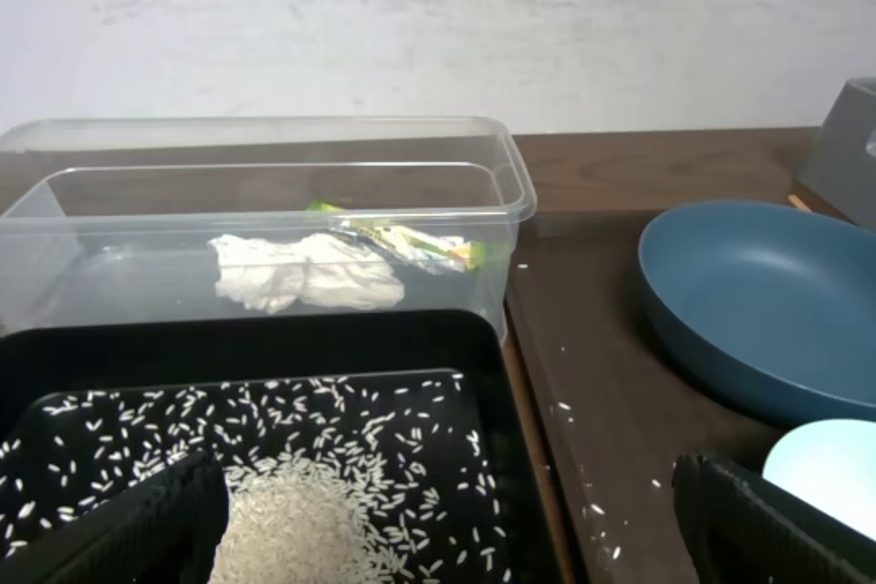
Seen from the camera, the light blue bowl seen at <868, 471> lies at a depth of 236 mm.
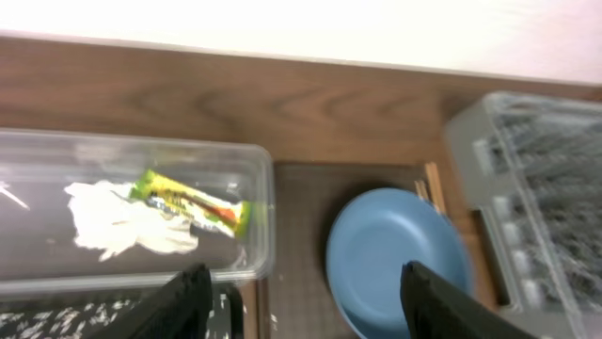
Seen from the camera, the light blue bowl seen at <391, 231> lies at a depth of 442 mm.
